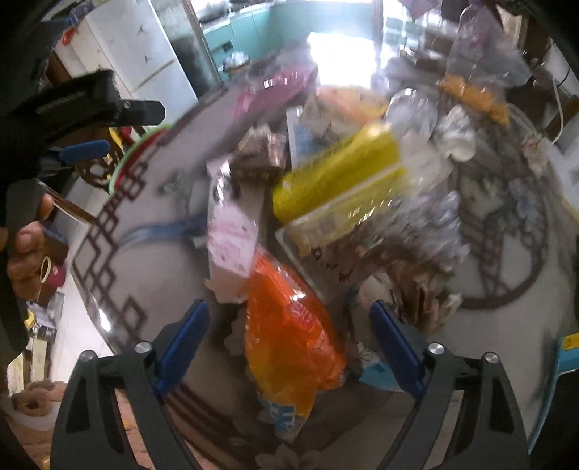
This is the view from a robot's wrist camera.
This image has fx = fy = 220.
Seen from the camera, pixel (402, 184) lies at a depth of 14.3 cm.
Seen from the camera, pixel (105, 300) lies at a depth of 21.2 cm.
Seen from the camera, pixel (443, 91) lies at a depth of 28.8 cm.
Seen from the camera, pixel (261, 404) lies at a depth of 15.3 cm.
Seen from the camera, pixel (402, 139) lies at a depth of 17.3 cm.
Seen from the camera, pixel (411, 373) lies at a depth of 6.4 cm.
